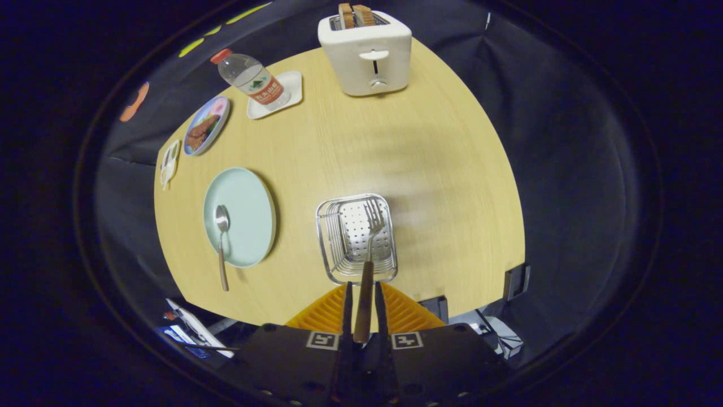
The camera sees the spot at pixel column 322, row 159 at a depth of 278 millimeters.
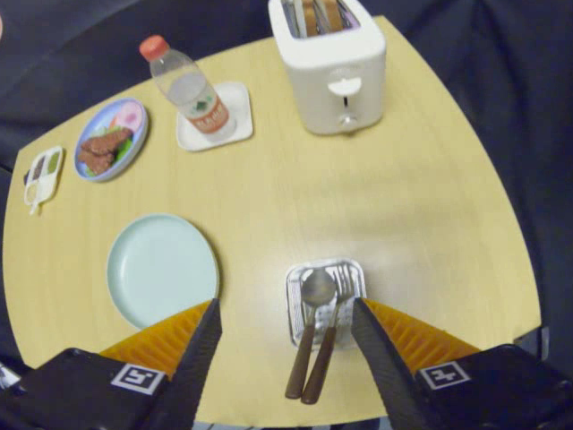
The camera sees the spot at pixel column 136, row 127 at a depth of 483 millimeters.
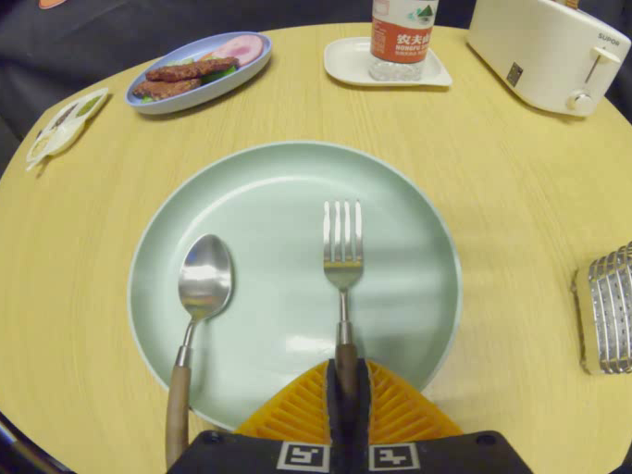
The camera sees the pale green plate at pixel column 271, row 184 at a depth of 210 millimeters.
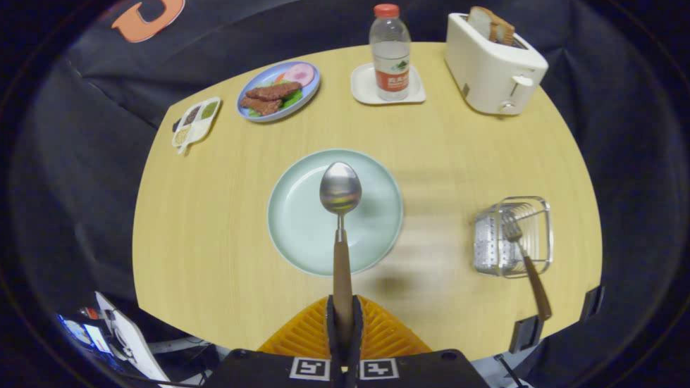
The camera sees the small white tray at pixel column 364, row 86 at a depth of 411 millimeters.
